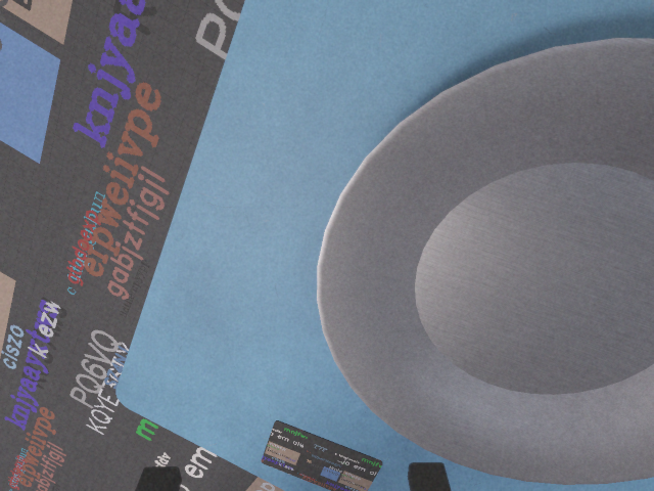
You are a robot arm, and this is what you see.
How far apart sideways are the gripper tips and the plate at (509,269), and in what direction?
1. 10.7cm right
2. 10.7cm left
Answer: 1
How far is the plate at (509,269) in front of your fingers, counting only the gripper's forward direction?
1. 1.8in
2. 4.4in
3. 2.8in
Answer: 2
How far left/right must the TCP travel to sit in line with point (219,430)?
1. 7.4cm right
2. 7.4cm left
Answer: 2
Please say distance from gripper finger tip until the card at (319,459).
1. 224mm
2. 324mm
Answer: 1
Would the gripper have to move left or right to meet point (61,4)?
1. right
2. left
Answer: 2
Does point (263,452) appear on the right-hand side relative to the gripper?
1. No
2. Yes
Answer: 1
